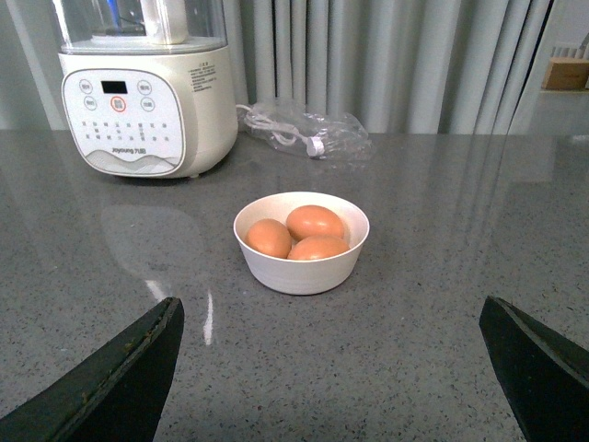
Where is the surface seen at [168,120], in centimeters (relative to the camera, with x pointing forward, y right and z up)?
(43.2, -15.0, 12.5)

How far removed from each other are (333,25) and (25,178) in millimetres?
538

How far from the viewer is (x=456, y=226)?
402 millimetres

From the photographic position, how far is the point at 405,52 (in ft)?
2.14

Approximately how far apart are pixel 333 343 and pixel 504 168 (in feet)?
1.45

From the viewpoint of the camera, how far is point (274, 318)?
283 millimetres

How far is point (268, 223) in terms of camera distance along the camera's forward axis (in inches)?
12.90

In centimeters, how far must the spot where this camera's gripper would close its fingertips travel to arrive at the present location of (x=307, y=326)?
18.4

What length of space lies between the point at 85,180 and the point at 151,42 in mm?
214

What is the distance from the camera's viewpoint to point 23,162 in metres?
0.58

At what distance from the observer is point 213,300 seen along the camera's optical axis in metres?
0.30

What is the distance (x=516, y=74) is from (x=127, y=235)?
0.68 metres

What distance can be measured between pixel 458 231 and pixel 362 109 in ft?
1.31

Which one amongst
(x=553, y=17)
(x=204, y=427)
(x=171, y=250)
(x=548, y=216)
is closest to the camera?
(x=204, y=427)

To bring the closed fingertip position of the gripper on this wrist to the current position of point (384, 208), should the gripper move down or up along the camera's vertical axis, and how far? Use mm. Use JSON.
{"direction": "up", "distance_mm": 43}

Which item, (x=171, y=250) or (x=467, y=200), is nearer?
(x=171, y=250)

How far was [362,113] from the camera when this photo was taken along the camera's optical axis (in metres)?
0.72

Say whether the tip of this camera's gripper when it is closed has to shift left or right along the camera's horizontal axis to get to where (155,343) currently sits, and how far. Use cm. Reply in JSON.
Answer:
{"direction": "left", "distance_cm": 3.9}

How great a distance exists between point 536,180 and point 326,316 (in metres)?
0.41

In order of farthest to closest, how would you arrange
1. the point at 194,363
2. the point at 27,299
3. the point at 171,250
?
the point at 171,250 → the point at 27,299 → the point at 194,363

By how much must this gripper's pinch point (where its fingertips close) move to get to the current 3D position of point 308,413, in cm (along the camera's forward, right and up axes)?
(11.6, 0.0, -8.9)

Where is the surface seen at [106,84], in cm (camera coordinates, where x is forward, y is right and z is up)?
(41.8, -21.7, 16.3)

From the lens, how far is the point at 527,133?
2.301 ft

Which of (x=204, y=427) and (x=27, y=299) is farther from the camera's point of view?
(x=27, y=299)

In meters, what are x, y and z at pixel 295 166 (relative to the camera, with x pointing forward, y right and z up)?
(0.559, 0.001, 0.090)

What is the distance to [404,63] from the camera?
26.03 inches

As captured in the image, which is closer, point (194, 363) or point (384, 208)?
point (194, 363)
